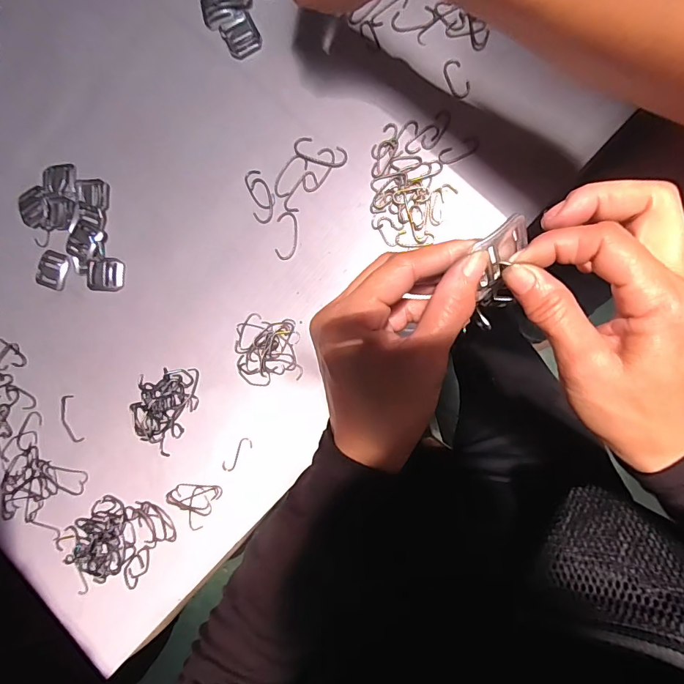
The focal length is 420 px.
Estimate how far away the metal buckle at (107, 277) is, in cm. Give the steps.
Edges: (85, 274), (125, 274)
Physical size ~ 3.7 cm
Size in the image = 125 - 85 = 40 px
Distance from the camera = focal length * physical size / size in the image = 420 * 3.7 / 40 = 38.9 cm
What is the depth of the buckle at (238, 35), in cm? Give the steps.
Edges: (233, 11), (257, 52)
Physical size ~ 4.2 cm
Size in the image = sqrt((257 - 233)**2 + (52 - 11)**2) = 48 px
Distance from the camera = focal length * physical size / size in the image = 420 * 4.2 / 48 = 36.8 cm
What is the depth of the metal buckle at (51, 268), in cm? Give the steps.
Edges: (58, 252), (47, 288)
Physical size ~ 3.6 cm
Size in the image = sqrt((58 - 47)**2 + (288 - 252)**2) = 38 px
Distance from the camera = focal length * physical size / size in the image = 420 * 3.6 / 38 = 39.8 cm
